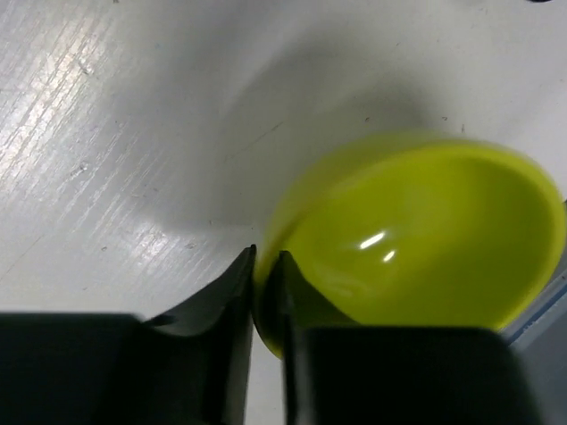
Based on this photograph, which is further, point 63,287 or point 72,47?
point 63,287

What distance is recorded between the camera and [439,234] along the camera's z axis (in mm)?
167

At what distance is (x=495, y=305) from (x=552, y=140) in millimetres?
114

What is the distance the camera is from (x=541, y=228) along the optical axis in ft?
0.444

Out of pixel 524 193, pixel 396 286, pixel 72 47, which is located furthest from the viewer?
pixel 396 286

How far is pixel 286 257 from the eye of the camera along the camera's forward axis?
129 mm

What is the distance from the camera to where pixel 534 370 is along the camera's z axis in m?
0.316

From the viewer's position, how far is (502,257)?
0.151 m

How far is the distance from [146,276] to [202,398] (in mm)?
109

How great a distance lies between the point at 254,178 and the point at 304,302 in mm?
77

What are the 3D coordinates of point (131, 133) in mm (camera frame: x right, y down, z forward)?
(-57, -30, 131)

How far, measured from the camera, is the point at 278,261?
0.125 meters

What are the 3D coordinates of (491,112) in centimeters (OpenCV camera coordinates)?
(10.6, -5.1, 17.7)

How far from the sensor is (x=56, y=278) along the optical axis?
0.146 meters

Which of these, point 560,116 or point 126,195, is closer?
point 126,195

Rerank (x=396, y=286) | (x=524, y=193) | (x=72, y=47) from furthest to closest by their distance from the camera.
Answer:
(x=396, y=286)
(x=524, y=193)
(x=72, y=47)

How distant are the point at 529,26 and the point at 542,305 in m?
0.215

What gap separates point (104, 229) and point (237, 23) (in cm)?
9.6

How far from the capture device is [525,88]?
6.99 inches

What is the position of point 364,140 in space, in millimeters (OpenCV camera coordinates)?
(37, -32, 158)

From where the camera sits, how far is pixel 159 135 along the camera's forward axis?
0.439ft

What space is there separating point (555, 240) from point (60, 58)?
0.190m

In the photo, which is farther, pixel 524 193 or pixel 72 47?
pixel 524 193
